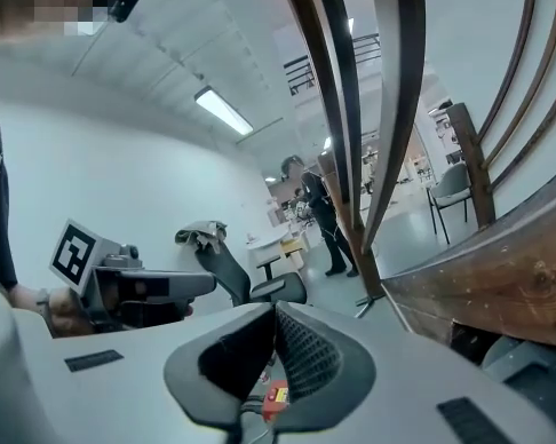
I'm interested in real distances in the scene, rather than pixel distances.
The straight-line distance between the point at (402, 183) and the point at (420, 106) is 1.94 metres.
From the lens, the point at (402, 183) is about 3.90 metres away.
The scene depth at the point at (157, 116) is 1.45 metres.
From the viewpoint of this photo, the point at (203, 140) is 2.25 metres away.
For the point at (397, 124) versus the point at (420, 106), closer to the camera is the point at (397, 124).
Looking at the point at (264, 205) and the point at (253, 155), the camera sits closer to the point at (264, 205).
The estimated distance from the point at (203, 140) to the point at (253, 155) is 2.21 metres.
